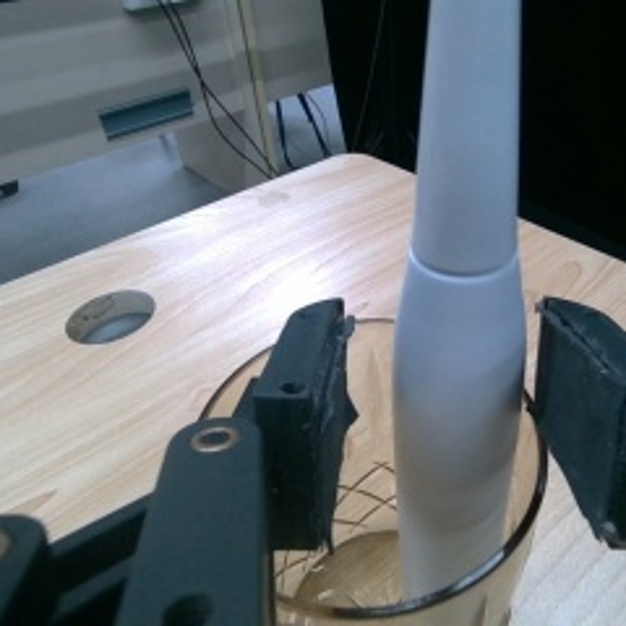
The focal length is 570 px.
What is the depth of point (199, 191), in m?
1.780
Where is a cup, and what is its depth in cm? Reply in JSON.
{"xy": [340, 588], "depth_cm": 19.0}
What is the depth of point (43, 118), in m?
1.149
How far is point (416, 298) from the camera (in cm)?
7.9
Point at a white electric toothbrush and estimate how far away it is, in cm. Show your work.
Location: (462, 309)
Opposite edges: (402, 298), (520, 298)
Apparent size = 520 − 402 = 118 px
Physical size ≈ 1.6 cm
Distance from the camera = focal length × physical size / apparent size = 570 × 1.6 / 118 = 7.7 cm
